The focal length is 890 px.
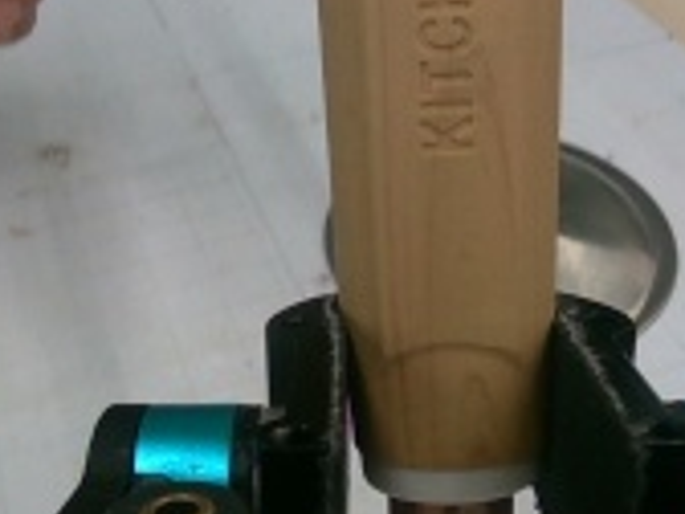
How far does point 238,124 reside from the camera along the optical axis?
0.447m

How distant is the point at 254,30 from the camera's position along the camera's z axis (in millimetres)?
512

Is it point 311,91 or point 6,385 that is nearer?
point 6,385

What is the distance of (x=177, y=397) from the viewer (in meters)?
0.319

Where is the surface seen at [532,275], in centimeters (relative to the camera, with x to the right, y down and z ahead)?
(2.1, 0.2, 9.6)

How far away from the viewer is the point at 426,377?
98 mm

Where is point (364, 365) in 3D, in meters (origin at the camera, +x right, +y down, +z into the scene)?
(0.003, 0.012, 0.100)

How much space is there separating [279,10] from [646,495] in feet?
1.603

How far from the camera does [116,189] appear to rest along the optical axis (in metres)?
0.411

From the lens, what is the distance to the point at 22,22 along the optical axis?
0.359 metres

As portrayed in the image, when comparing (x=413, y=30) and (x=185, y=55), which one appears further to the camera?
(x=185, y=55)

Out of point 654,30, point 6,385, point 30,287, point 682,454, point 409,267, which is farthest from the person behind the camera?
point 654,30

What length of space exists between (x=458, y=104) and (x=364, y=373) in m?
0.031

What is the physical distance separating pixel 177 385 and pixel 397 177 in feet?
0.810

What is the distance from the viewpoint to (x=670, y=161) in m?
0.416

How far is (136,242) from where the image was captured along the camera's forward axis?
0.384 m

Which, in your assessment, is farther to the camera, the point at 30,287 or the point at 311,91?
the point at 311,91

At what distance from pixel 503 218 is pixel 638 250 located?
28.9cm

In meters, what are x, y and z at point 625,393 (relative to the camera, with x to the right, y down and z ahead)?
(0.026, 0.013, 0.081)

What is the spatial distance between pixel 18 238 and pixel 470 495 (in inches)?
12.97

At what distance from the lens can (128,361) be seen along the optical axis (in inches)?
13.14

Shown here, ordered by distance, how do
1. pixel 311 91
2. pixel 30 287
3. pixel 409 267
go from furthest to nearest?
1. pixel 311 91
2. pixel 30 287
3. pixel 409 267

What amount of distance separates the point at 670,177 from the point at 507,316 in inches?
13.41
